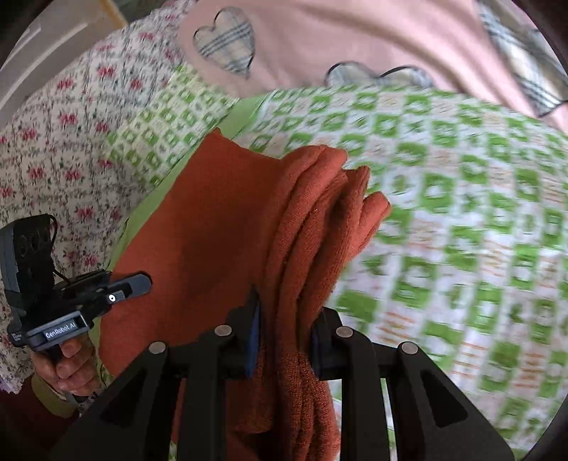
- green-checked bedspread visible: yes
